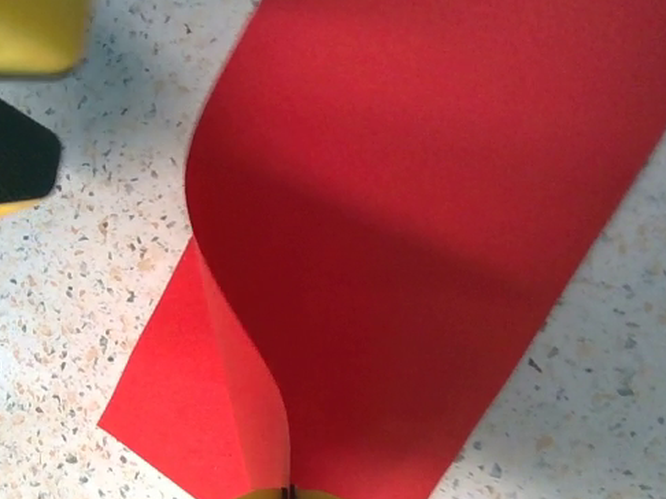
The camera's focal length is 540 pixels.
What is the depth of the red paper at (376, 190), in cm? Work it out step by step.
Physical size ≈ 11.3 cm
Edges: (217, 88), (552, 303)
Size in the image = √((552 - 217)² + (303 - 88)²) = 398 px
Depth = focal length · physical size / size in the image = 540 · 11.3 / 398 = 15.3 cm
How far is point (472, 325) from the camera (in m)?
0.138
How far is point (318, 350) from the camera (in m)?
0.150
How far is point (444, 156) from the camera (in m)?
0.139
